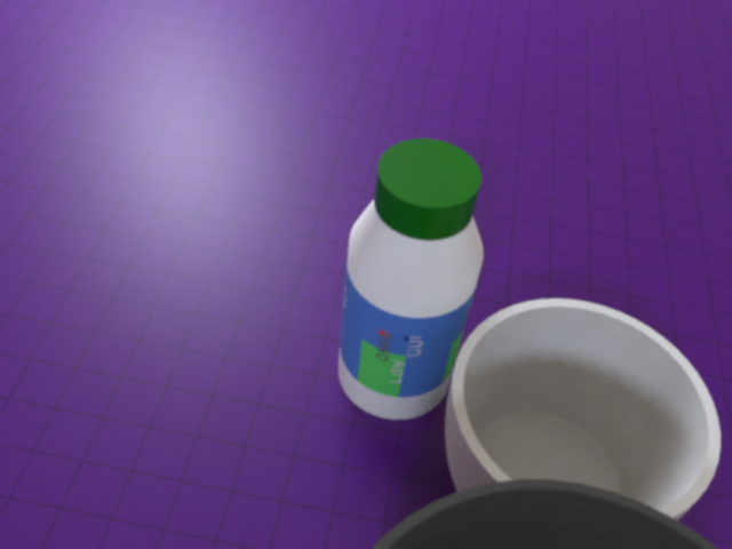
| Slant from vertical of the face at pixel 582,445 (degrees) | 90 |
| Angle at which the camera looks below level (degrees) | 48 |
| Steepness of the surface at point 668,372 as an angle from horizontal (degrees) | 88 |
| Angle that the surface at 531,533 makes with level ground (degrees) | 90 |
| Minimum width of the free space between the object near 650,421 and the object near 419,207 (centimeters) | 0.8 |
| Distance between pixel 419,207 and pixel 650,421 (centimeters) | 11.2 |
